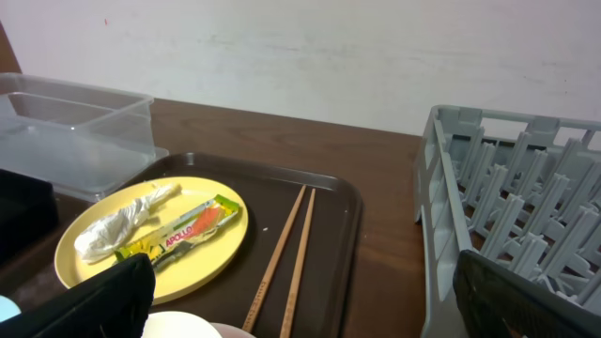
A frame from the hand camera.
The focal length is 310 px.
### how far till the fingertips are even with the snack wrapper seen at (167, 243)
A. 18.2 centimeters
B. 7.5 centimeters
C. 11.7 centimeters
A

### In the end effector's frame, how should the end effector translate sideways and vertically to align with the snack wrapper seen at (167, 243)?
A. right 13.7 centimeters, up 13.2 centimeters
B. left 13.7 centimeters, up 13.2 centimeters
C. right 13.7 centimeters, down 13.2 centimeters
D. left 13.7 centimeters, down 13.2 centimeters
D

